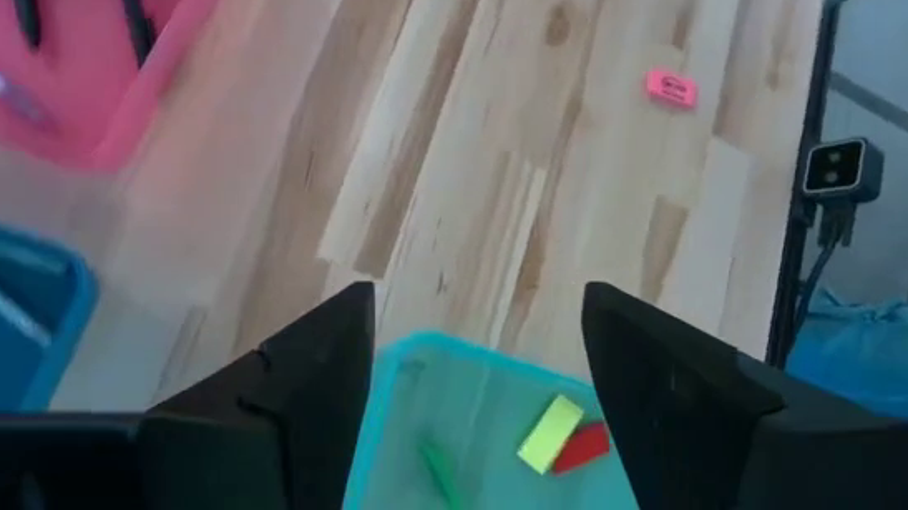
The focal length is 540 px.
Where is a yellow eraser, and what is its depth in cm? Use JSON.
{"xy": [556, 426], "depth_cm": 35.7}
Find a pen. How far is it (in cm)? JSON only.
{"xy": [140, 25], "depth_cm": 30.0}
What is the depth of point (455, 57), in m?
0.378
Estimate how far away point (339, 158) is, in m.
0.342
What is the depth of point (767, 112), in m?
0.468
